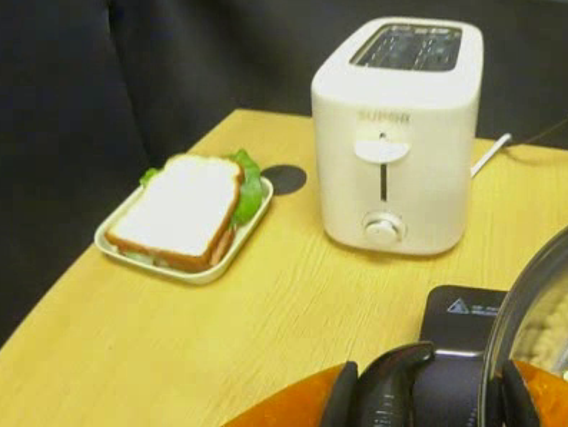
What's the z-distance of the bench located at x=176, y=353 from the camera?
30.2 cm.
What's the z-distance of the surface at x=149, y=145 from the camera?
74.7 cm.
What's the z-distance of the dark induction cooktop located at x=455, y=324 from the camera?
24.5 cm.
What's the z-distance of the surface at x=522, y=321 from the camera?
15.1 cm.
